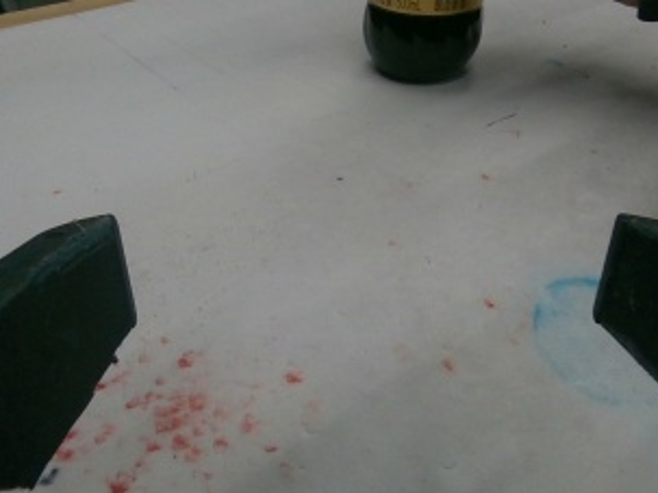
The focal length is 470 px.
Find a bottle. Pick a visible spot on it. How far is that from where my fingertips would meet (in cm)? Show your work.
Where the fingertips would meet: at (381, 286), depth ≈ 11.2 cm
Bottle: at (422, 33), depth ≈ 23.9 cm
Ahead = object depth - fingertip depth = 23.9 - 11.2 = 12.7 cm
Right of the fingertips ≈ 3.2 cm
Down from the fingertips ≈ -12.3 cm
Straight-line distance = √(ahead² + right² + down²) = √(12.7² + 3.2² + (-12.3)²) = 18.0 cm
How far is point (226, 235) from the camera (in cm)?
18.0
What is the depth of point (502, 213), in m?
0.190
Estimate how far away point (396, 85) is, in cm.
26.7
